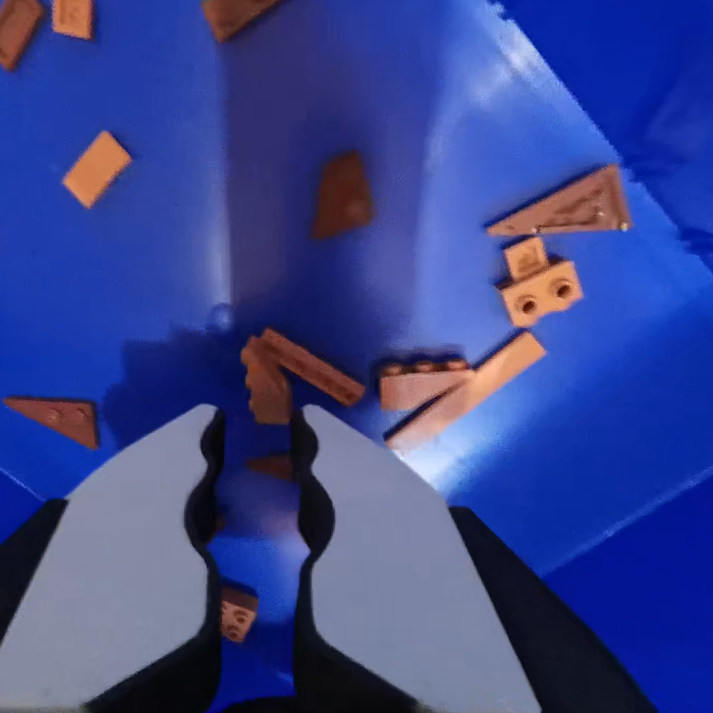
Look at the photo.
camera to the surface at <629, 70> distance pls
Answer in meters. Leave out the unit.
0.121
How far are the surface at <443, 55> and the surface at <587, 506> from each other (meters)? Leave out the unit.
0.128
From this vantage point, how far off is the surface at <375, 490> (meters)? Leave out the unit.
0.098
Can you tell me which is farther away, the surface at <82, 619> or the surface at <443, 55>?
surface at <443, 55>
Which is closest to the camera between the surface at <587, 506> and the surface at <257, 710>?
surface at <257, 710>
